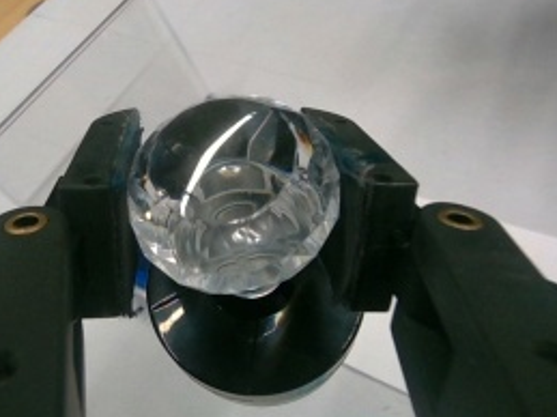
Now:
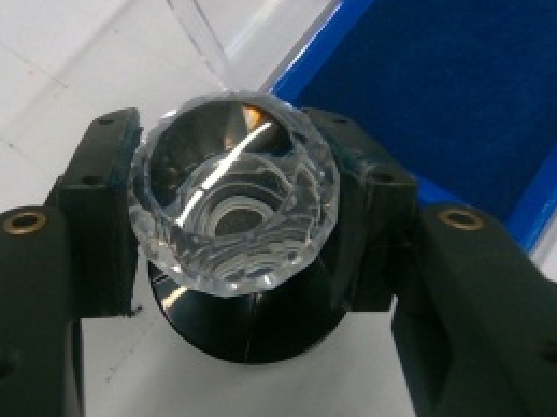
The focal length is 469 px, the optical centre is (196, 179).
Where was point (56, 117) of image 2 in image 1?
out of view
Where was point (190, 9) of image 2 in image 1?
hidden
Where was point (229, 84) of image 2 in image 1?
hidden
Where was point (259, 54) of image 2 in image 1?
hidden
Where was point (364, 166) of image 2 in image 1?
on the gripper
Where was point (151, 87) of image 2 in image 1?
hidden
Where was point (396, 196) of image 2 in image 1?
on the gripper
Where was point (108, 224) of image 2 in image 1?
on the gripper
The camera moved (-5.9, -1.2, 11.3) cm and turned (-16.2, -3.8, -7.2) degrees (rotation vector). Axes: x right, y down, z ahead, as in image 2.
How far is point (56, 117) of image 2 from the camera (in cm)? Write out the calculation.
Match in image 1: out of view, so can't triangulate
Depth ≈ 17.3 cm
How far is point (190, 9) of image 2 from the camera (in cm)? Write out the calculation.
Match in image 1: hidden, so can't triangulate
Depth ≈ 18.2 cm
